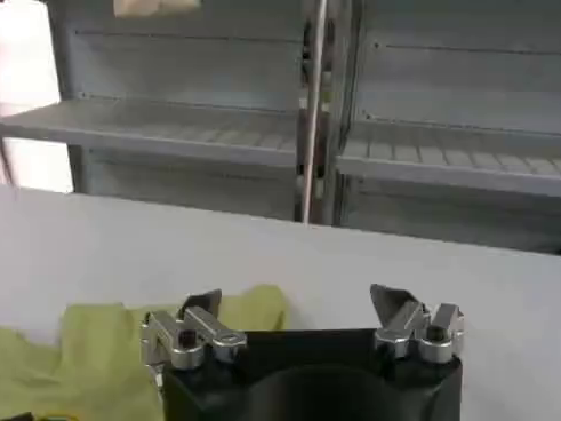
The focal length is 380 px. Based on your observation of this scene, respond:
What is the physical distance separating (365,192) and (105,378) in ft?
3.579

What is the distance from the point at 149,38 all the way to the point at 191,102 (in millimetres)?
229

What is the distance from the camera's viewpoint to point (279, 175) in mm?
1246

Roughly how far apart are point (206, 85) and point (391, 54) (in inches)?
22.79

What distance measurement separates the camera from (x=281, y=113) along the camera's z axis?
1207 millimetres

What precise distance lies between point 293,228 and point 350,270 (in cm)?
8.6

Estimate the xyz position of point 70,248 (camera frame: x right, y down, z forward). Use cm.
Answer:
(-18.7, 3.4, 34.0)

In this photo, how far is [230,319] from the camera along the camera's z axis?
26.3 cm

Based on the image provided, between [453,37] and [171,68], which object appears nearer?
[453,37]

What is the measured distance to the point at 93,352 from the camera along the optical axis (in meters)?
0.231

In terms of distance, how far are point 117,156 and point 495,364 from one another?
1.391 meters

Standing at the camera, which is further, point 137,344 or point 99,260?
point 99,260

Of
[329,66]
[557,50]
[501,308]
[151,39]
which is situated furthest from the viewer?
[151,39]

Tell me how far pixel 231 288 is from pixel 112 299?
87 mm

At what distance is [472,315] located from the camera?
0.275 metres

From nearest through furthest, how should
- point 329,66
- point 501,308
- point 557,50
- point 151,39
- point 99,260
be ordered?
point 501,308
point 99,260
point 329,66
point 557,50
point 151,39

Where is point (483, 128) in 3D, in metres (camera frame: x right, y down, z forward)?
(0.587, -0.235, 1.076)

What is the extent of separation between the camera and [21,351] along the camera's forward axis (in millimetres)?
231

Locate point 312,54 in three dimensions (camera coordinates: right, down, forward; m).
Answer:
(0.057, -0.273, 0.668)

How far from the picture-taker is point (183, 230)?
1.230ft

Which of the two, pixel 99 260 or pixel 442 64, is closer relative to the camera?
pixel 99 260

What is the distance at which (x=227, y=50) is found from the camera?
1.174m

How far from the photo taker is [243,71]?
1189 millimetres
